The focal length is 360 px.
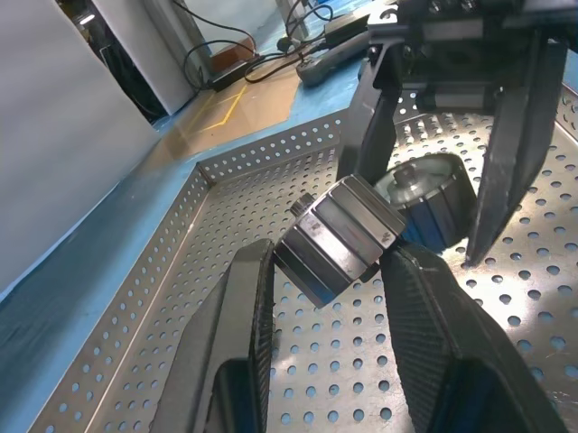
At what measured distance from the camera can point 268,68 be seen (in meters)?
0.855

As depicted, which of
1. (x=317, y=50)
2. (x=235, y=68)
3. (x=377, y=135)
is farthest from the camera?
(x=235, y=68)

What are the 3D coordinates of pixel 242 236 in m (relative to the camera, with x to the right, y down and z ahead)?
(-0.048, 0.018, 0.357)

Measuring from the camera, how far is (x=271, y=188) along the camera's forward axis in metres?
0.412

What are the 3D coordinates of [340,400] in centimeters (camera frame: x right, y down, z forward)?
(2.8, 10.1, 19.4)

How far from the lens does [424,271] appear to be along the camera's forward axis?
0.073 m

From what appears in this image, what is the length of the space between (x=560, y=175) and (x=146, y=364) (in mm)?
333

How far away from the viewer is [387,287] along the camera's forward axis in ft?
0.310

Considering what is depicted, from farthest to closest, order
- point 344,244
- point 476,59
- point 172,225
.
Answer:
point 172,225 > point 476,59 > point 344,244

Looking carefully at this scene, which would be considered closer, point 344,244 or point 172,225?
point 344,244

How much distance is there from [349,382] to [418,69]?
0.165 metres

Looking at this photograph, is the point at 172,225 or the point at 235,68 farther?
the point at 235,68

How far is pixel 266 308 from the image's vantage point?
7.5cm

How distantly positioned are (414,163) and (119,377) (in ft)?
0.893

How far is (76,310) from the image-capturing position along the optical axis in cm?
38.4

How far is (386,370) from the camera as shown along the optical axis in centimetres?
19.6

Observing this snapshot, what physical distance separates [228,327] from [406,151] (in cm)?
32.3

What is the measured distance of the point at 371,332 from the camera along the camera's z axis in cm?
21.8

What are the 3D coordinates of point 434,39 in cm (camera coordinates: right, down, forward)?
(5.4, -6.7, 13.0)

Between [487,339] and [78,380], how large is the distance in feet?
0.967

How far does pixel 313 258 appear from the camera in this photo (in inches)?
3.56

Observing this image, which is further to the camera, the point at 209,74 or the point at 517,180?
the point at 209,74

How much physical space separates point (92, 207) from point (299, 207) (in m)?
0.636
